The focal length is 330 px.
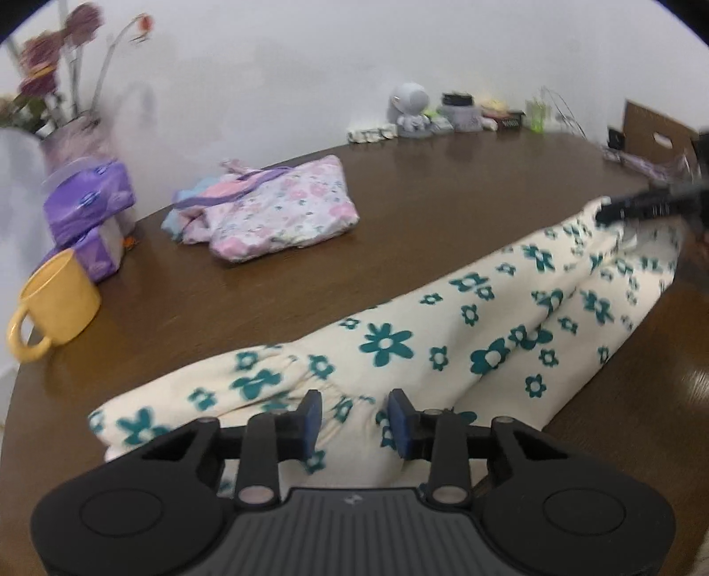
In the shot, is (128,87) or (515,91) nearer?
(128,87)

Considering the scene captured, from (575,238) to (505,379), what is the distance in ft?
0.58

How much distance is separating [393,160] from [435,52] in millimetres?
417

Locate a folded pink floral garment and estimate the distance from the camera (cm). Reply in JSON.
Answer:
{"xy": [275, 213], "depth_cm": 31.8}

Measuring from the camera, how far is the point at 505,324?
0.19 meters

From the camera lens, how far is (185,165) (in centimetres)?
52.9

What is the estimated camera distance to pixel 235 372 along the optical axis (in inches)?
6.52

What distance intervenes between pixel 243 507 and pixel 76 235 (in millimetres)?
446

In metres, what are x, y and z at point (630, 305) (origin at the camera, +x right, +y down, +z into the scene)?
(0.221, -0.013, 0.195)

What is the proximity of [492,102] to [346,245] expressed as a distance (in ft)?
2.60

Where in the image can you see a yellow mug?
(58, 301)

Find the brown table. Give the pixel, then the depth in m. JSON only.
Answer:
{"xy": [421, 186], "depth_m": 0.420}

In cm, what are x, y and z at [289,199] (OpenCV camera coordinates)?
(-6.7, -12.6, 32.3)

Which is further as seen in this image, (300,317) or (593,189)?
(593,189)

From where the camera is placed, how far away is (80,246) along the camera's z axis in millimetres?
308

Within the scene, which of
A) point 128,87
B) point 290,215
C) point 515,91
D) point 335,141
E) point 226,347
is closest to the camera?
point 226,347

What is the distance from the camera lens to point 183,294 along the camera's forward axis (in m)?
0.30

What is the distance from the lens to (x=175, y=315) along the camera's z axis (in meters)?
0.28

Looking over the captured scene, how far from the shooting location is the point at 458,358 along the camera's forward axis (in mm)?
176

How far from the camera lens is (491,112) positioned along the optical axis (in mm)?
708
